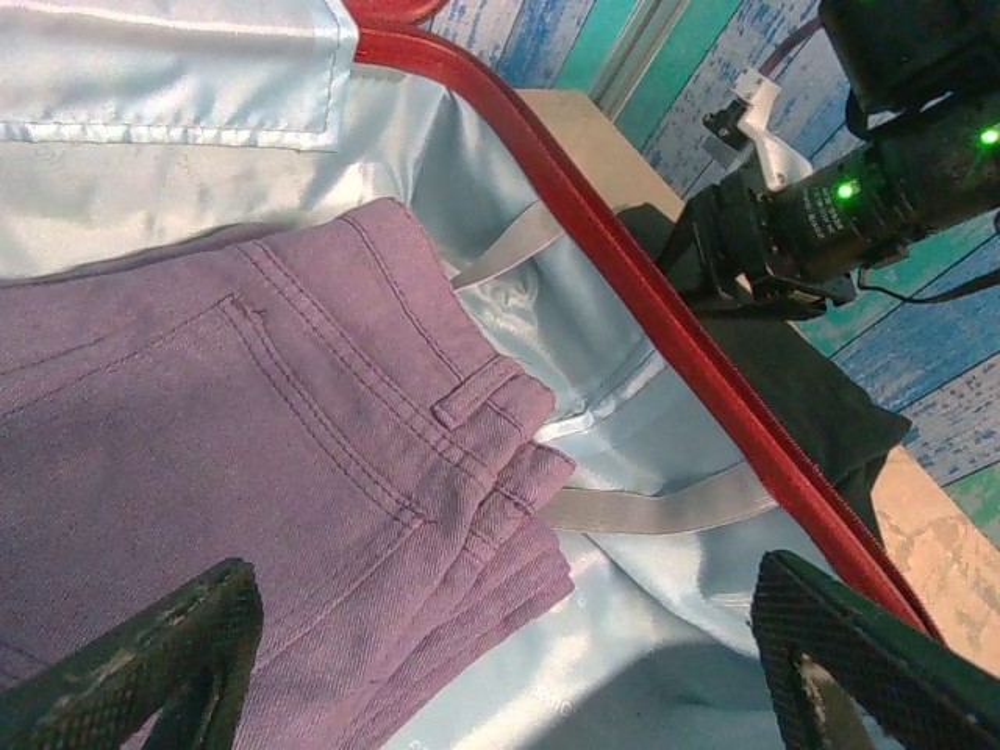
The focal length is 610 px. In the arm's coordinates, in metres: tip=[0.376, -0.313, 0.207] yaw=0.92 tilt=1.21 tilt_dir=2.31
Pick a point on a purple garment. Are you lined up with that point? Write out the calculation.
Purple garment: pixel (289, 402)
Going straight down, the gripper lands at: (322, 736)
Error right in the picture ≈ -0.036 m
Error up in the picture ≈ 0.116 m
Picture right, in the arm's axes = (cos(yaw), sin(yaw)) = (cos(0.92), sin(0.92)) = (0.606, 0.796)
Picture up, in the arm's axes = (-sin(yaw), cos(yaw)) = (-0.796, 0.606)
Move = error right × picture right + error up × picture up = -0.036 × (0.606, 0.796) + 0.116 × (-0.796, 0.606) = (-0.114, 0.042) m
New position = tip + move = (0.376, -0.313) + (-0.114, 0.042) = (0.262, -0.271) m
Distance to move = √((-0.114)² + 0.042²) = 0.121 m
Lined up (within 0.02 m)? 0.121 ≥ 0.02, so no
